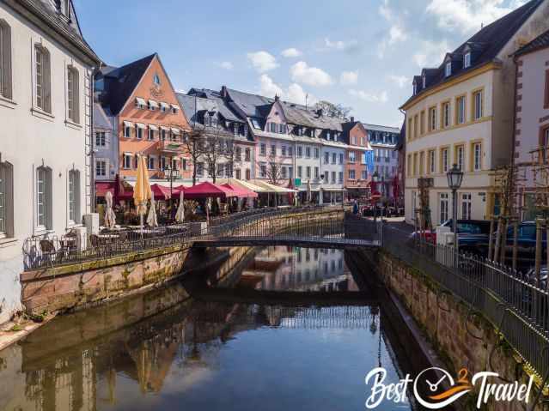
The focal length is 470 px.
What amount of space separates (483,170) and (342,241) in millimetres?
8444

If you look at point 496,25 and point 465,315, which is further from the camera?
point 496,25

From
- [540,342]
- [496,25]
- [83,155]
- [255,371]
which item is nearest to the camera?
[540,342]

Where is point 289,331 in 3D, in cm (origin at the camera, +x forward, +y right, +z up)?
(1514, 47, -404)

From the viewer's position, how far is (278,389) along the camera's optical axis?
1045 cm

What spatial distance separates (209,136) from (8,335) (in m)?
30.0

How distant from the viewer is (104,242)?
17.5 m

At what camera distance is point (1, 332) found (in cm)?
1215

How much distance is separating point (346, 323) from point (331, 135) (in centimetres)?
5181

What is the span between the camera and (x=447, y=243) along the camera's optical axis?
44.3 feet

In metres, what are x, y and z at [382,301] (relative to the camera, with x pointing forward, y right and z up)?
(18.70, 4.28, -3.81)

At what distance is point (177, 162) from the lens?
138 feet

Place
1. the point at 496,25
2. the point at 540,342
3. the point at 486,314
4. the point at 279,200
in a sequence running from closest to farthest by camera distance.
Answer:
the point at 540,342
the point at 486,314
the point at 496,25
the point at 279,200

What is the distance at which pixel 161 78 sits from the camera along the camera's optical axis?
40.4 meters

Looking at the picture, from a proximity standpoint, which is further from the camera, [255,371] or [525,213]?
[525,213]

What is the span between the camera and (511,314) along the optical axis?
23.7 feet

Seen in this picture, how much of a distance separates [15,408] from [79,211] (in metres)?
9.83

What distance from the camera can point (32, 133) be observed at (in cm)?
1411

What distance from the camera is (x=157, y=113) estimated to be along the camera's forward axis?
39.8m

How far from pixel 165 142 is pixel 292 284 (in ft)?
73.1

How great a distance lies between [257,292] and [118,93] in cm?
2490

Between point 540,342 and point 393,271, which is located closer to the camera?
point 540,342

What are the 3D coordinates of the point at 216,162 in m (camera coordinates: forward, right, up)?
(44.13, -5.37, 4.01)
